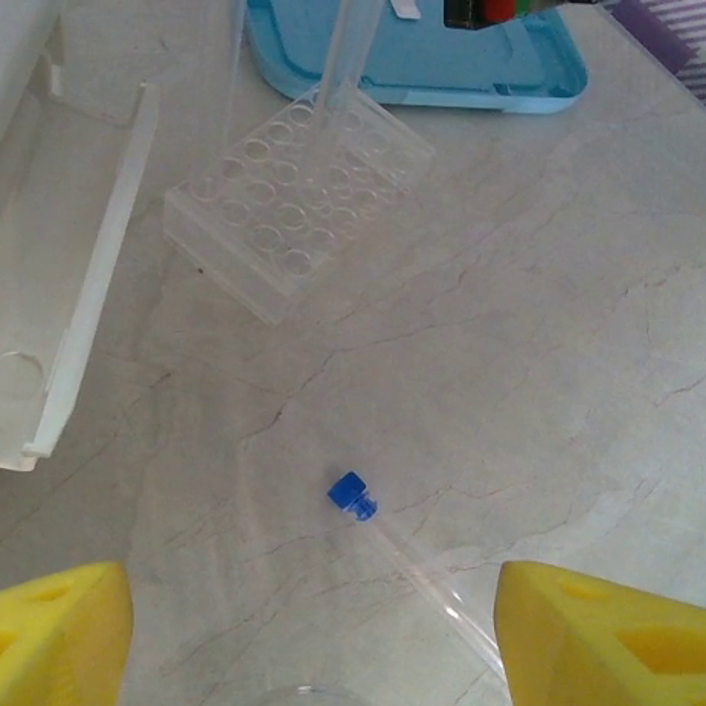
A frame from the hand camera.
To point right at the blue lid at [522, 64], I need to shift 15.4 cm right and 8.1 cm up.
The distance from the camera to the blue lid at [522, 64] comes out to 42.8 cm.
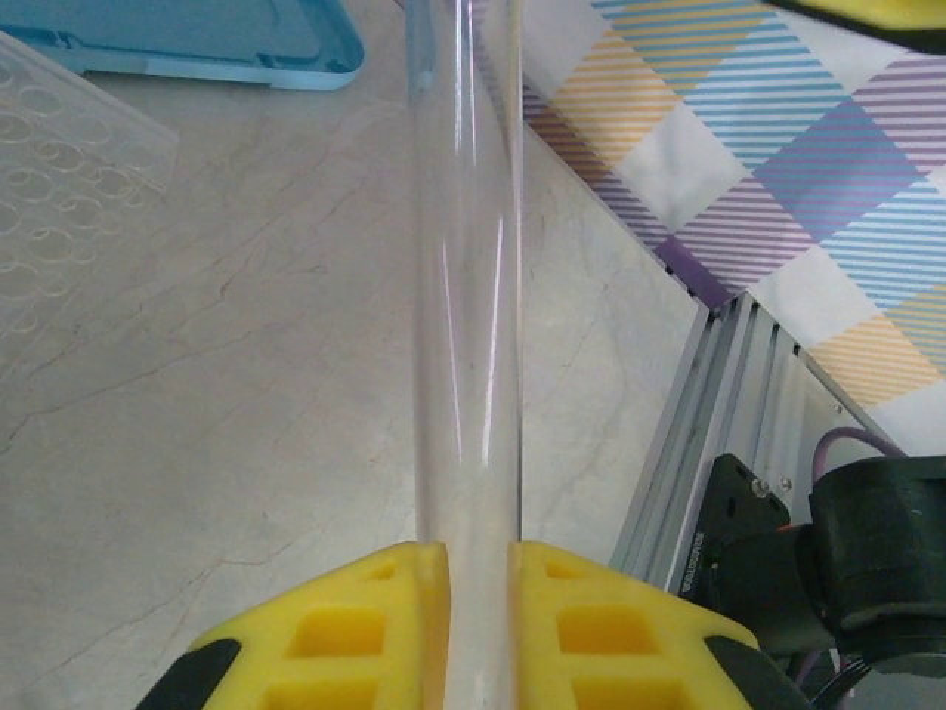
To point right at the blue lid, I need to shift 11.7 cm left and 9.0 cm up.
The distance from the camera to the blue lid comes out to 35.8 cm.
